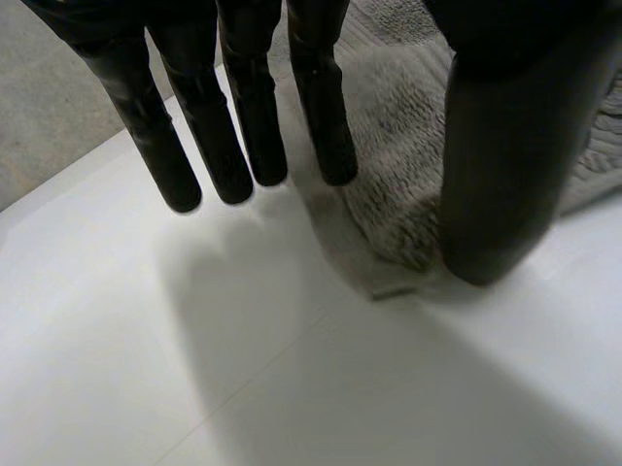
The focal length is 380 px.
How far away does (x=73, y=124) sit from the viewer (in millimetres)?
522

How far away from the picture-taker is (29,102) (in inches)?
19.32

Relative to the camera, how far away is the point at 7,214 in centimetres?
49.4

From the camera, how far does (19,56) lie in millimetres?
470

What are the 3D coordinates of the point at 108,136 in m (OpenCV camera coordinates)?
(-0.294, -0.145, 0.547)

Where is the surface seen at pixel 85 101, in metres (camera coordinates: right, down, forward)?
(-0.312, -0.186, 0.520)

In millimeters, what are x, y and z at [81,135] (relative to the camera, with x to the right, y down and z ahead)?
(-324, -142, 531)

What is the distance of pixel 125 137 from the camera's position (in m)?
0.522

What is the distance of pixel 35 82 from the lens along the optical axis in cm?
48.6

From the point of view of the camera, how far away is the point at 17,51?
0.468 meters

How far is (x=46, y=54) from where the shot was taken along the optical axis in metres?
0.482

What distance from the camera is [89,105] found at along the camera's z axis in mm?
524
